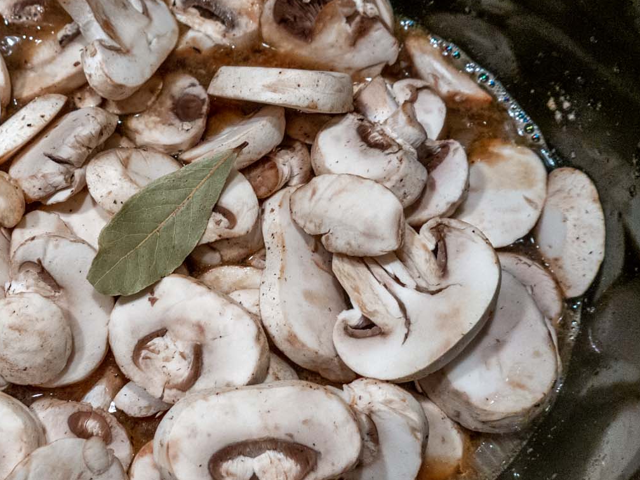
sensor-to-mushroom cap at (x=257, y=438) distance:
303 mm.
